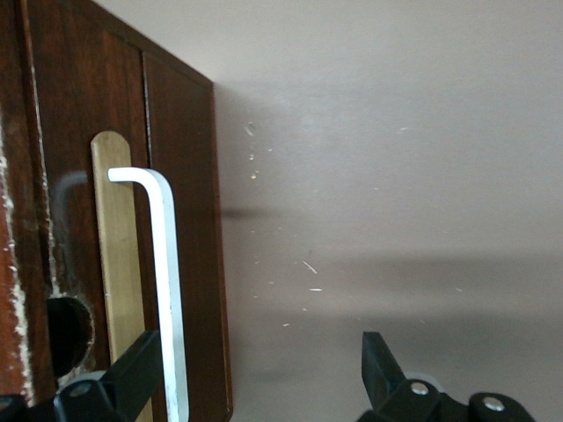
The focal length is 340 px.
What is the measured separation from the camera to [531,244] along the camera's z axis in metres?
0.285

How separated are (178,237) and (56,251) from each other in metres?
0.110

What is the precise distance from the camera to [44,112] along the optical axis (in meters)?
0.148

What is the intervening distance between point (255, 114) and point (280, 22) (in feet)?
0.284

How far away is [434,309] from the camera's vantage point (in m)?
0.306

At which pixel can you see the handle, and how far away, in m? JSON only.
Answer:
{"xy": [168, 281], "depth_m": 0.180}

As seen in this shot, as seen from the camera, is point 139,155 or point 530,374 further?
point 530,374

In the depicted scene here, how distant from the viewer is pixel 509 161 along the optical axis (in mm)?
283

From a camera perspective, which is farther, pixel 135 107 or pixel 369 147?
pixel 369 147

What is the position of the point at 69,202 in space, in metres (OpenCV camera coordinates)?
(-0.100, -0.006, 0.158)

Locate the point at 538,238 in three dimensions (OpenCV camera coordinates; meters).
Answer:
(0.214, 0.020, 0.283)

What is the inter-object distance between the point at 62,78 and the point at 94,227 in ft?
0.234

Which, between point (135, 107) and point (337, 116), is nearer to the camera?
point (135, 107)

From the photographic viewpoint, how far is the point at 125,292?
19.0cm

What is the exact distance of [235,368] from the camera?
354mm

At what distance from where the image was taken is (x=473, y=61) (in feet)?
0.927

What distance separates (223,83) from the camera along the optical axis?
1.081ft

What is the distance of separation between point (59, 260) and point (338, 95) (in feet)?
0.826
